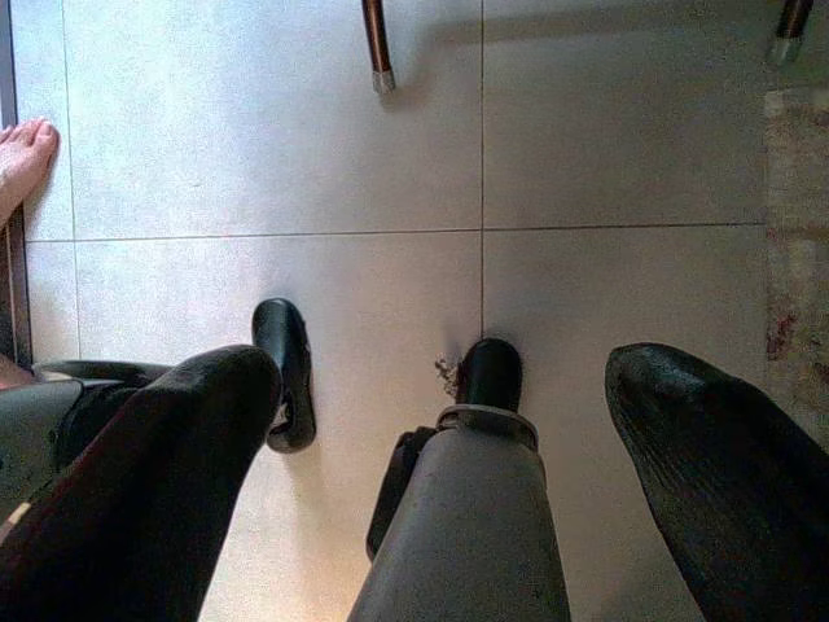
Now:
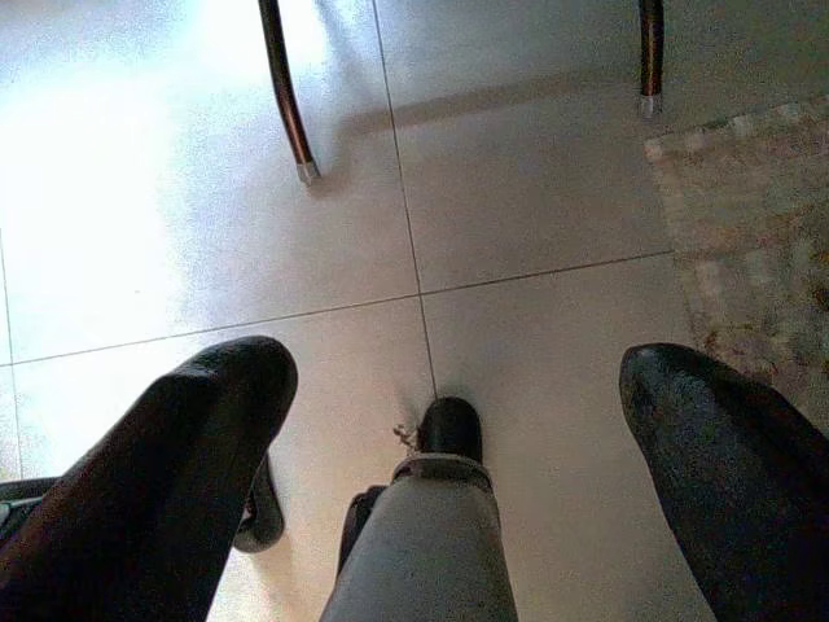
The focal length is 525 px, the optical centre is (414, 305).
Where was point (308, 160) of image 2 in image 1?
[386, 68]
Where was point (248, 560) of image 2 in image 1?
[279, 459]
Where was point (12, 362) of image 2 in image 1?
[74, 238]
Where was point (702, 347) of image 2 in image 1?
[774, 331]
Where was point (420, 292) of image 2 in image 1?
[483, 227]
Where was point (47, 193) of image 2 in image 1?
[114, 70]
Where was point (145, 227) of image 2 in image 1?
[209, 119]
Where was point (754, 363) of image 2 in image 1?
[827, 356]
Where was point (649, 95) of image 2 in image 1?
[786, 37]
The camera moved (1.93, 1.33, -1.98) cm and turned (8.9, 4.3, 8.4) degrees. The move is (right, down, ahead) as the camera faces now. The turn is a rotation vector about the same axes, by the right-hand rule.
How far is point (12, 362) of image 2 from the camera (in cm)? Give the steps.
Same point in image 1: (74, 238)
Lens distortion: small
With the camera's turn undone = (74, 238) rotated by (-8.9, -4.3, -8.4) degrees = (15, 374)
Parallax in y = 374 - 362 = 12 px
Pixels from centre = 374 - 305 = 69 px
Depth = (focal length * move down - pixels from centre * move ahead) / parallax = (525 * 1.33 - 69 * (-1.98)) / 12 = (698.25 - (-136.62)) / 12 = 834.87 / 12 = 69.6 cm
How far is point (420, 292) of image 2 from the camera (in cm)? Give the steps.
Same point in image 1: (483, 227)
Lens distortion: small
With the camera's turn undone = (483, 227) rotated by (-8.9, -4.3, -8.4) degrees = (437, 303)
Parallax in x = 437 - 420 = 17 px
Pixels from centre = 437 - 414 = 23 px
Depth = (focal length * move right - pixels from centre * move ahead) / parallax = (525 * 1.93 - 23 * (-1.98)) / 17 = (1013.25 - (-45.54)) / 17 = 1058.79 / 17 = 62.3 cm
